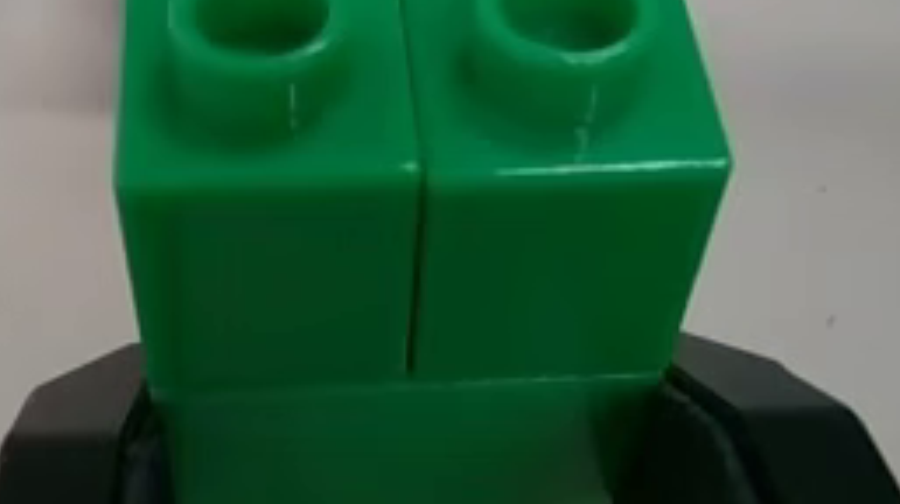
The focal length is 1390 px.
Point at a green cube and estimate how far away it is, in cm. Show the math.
Position in the image: (400, 141)
Edges: (118, 149), (715, 105)
Size in pixels = √((715 - 118)² + (149 - 105)²) = 599 px
Physical size ≈ 3.3 cm
Distance from the camera = focal length · physical size / size in pixels = 1390 · 3.3 / 599 = 7.7 cm
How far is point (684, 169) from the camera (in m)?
0.07
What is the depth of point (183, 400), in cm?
8.7
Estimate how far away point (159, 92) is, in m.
0.08
